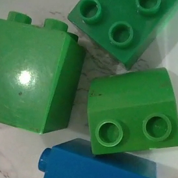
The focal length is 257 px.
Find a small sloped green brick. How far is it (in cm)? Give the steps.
Location: (133, 113)
Opposite edges: (88, 118), (176, 106)
Apparent span = √((176 - 88)² + (118 - 106)²) = 89 px
Real span ≈ 3.1 cm
Distance = focal length · real span / apparent span = 257 · 3.1 / 89 = 9.0 cm
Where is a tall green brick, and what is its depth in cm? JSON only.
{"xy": [23, 74], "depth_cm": 9.4}
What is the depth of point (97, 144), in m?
0.089
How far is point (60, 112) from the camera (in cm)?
10.7
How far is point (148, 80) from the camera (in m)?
0.095
